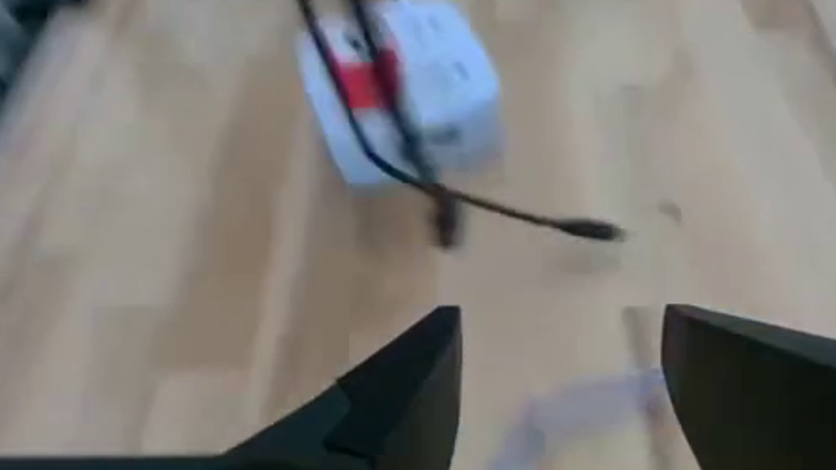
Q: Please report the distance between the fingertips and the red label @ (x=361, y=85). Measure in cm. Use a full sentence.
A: The gap from the gripper tips to the red label @ (x=361, y=85) is around 23.0 centimeters.
